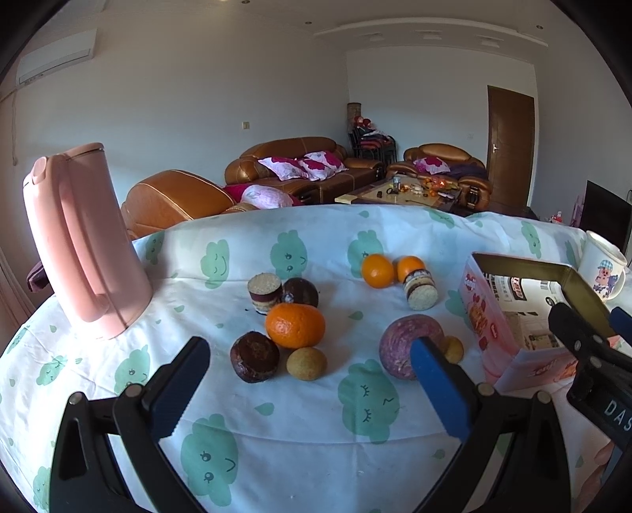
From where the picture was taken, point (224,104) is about 208.5 cm away.
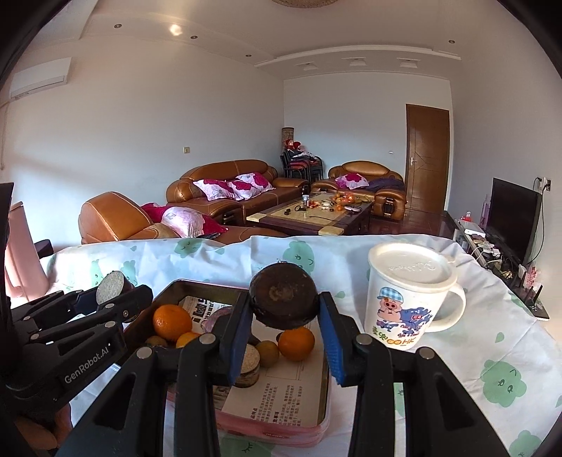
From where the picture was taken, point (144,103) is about 179.6 cm away.
